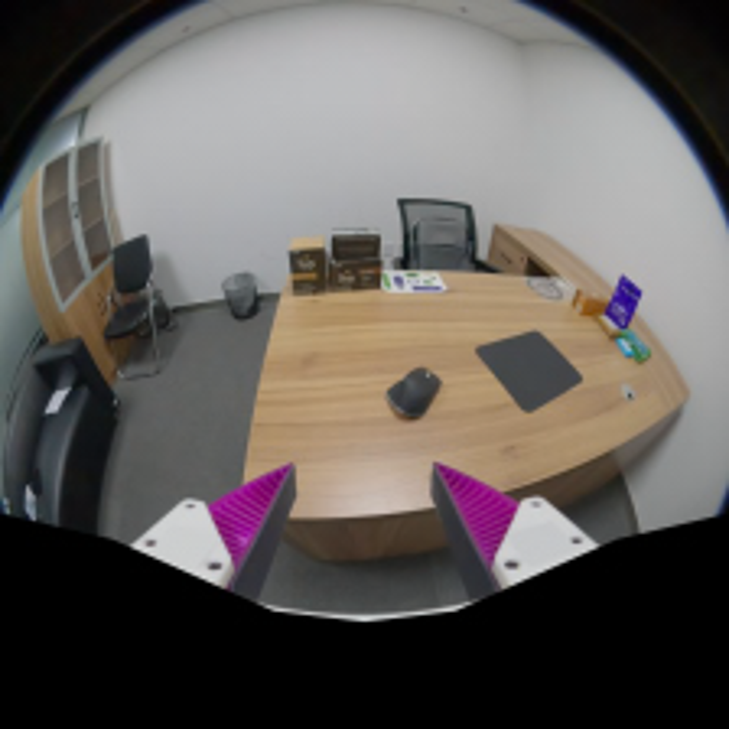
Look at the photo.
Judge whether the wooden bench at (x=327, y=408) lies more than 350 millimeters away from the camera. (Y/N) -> Y.
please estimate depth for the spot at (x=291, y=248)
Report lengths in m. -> 0.690 meters.
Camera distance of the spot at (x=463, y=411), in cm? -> 51.0 centimeters.
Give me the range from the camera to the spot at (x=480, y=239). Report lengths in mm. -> 1911 millimeters.
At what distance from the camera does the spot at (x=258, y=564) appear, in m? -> 0.077 meters.
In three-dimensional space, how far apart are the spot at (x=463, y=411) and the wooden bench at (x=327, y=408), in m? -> 0.255 meters.
